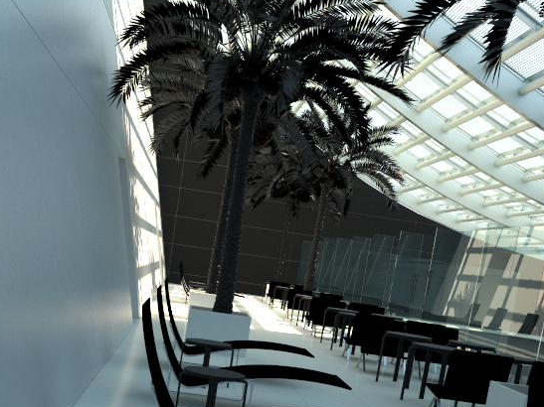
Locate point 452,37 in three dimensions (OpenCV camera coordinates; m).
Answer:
(2.10, -1.90, 11.02)

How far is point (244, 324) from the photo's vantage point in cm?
1371

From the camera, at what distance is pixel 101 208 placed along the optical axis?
39.8 ft

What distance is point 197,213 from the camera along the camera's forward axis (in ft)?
128

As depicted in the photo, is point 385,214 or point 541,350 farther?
point 385,214

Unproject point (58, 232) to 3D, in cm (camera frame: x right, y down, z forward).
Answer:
(-194, 25, 785)

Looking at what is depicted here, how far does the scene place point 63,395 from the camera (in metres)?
7.14

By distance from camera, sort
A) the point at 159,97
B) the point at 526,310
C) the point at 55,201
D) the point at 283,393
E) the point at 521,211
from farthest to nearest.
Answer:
the point at 521,211
the point at 159,97
the point at 526,310
the point at 283,393
the point at 55,201

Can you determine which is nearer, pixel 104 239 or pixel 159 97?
pixel 104 239

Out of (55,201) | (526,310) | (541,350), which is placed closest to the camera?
(55,201)

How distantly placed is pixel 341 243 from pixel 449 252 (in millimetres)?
11363

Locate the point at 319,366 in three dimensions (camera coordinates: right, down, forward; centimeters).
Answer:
(79, 262, 1392)

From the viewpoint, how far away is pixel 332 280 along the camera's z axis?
28153 millimetres

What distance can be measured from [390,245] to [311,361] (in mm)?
8582

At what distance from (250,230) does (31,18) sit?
3158 cm

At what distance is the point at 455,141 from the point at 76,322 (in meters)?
20.3

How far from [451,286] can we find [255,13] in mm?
6457

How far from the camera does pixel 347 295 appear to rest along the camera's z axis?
83.1ft

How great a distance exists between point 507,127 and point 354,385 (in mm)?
13666

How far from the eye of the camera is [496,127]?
24164 millimetres

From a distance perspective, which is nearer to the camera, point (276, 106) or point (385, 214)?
point (276, 106)

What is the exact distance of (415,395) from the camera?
12.1 m

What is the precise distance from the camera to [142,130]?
90.1 feet
